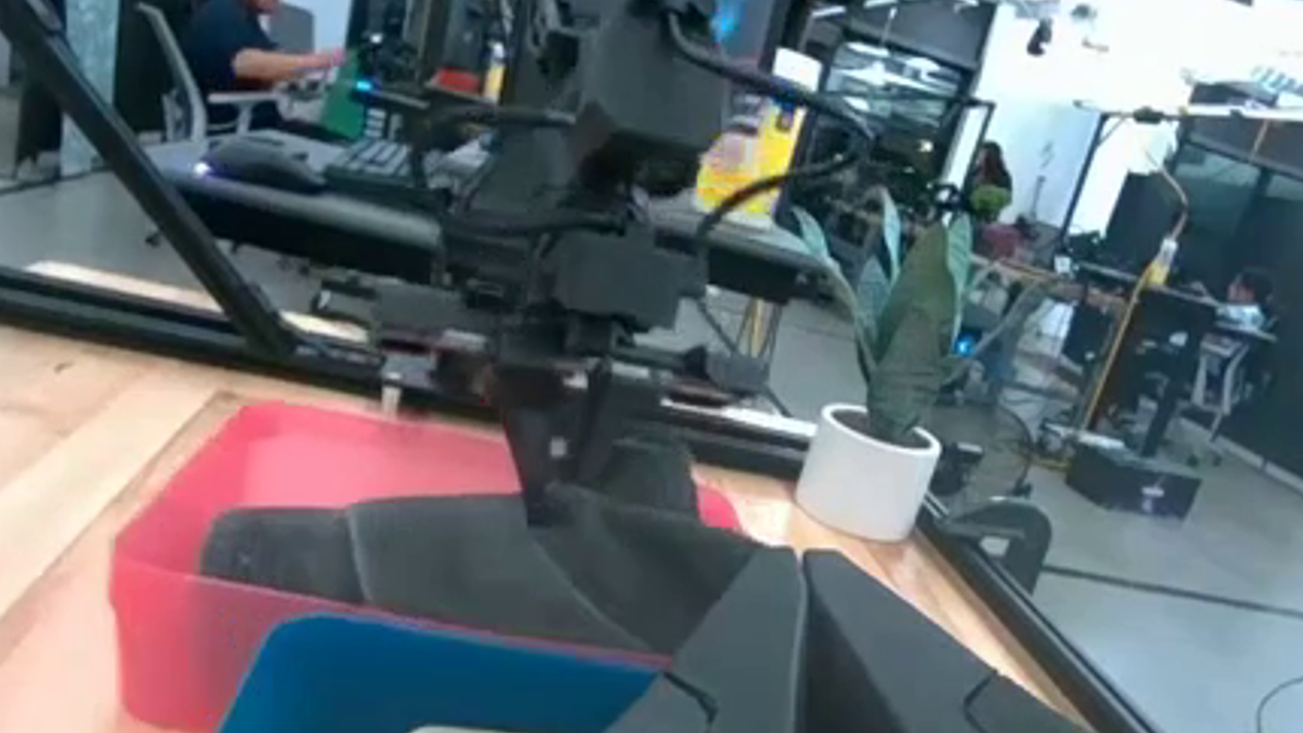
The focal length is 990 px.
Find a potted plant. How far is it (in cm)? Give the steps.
Pixel: (874, 449)
Edge pixels: (884, 249), (884, 540)
Size in pixels = 540 - 249 = 291 px
Real size ≈ 21.7 cm
Distance = focal length * real size / size in pixels = 990 * 21.7 / 291 = 73.8 cm
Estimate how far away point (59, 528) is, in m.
0.451
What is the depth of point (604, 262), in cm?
40.0
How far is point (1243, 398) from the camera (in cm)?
429.3
